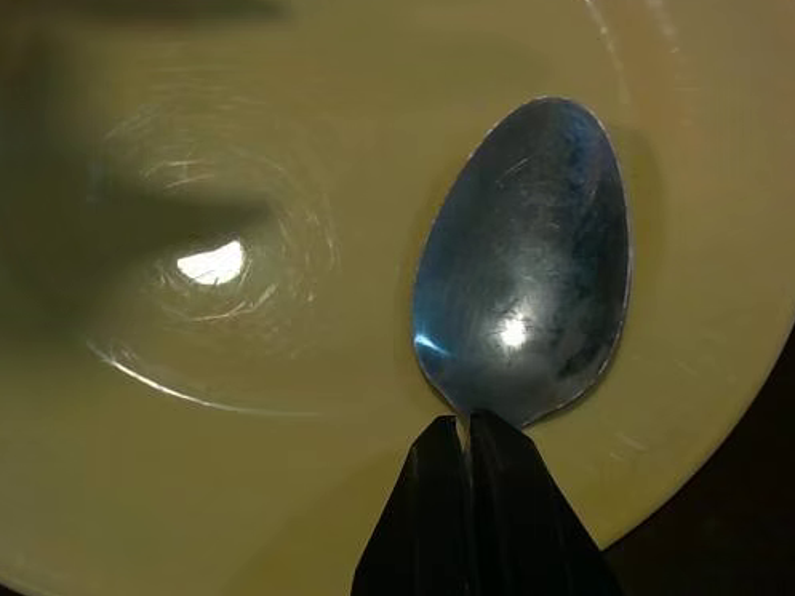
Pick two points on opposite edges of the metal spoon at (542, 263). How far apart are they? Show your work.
Physical span ~ 3.6 cm
Opposite edges: (428, 235), (628, 285)
Span in pixels = sqrt((628 - 428)**2 + (285 - 235)**2) = 206 px
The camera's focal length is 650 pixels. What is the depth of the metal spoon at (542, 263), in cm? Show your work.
Distance from the camera = focal length * physical span / span in pixels = 650 * 3.6 / 206 = 11.4 cm
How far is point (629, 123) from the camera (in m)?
0.136
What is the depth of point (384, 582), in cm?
6.9
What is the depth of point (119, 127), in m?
0.119
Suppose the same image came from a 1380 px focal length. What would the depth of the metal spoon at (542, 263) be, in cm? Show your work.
Distance from the camera = focal length * physical span / span in pixels = 1380 * 3.6 / 206 = 24.1 cm
